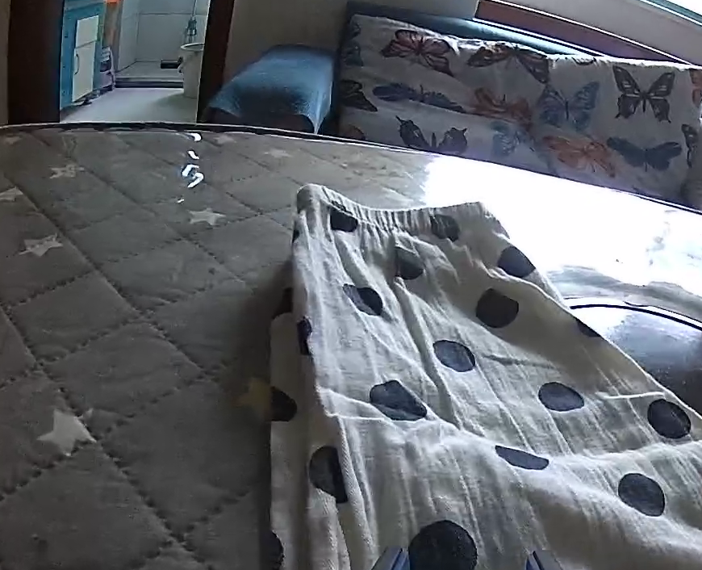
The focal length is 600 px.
The camera is separated from the surface at (232, 315) by 26.0 centimeters.
The distance between the lens and the surface at (86, 70) is 293.1 centimeters.
The distance between the lens and the surface at (277, 90) is 119.7 centimeters.
The surface at (428, 492) is at a depth of 16.5 centimeters.
The surface at (656, 41) sits 232.2 centimeters from the camera.
The picture puts the surface at (629, 439) at a depth of 21.0 centimeters.
The surface at (682, 327) has a depth from the camera of 32.0 centimeters.
